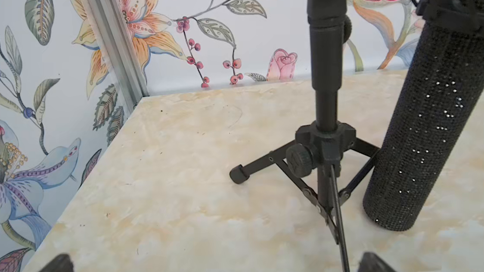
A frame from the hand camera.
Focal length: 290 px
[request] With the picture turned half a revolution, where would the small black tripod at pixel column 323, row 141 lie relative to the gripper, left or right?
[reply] Left.
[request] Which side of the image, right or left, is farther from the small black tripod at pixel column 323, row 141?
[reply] Left.
